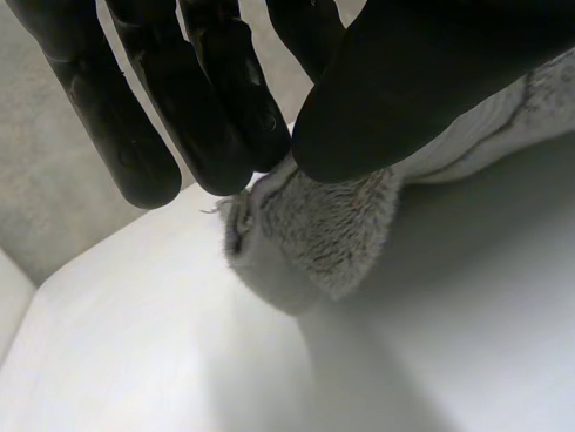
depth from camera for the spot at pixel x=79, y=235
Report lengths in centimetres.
roughly 65 centimetres
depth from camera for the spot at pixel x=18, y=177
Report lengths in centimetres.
roughly 60 centimetres
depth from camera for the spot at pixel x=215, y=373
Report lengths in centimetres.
roughly 28 centimetres
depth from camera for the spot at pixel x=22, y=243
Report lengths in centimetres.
roughly 63 centimetres
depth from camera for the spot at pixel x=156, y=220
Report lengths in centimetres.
roughly 60 centimetres
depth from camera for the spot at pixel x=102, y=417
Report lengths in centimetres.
roughly 30 centimetres
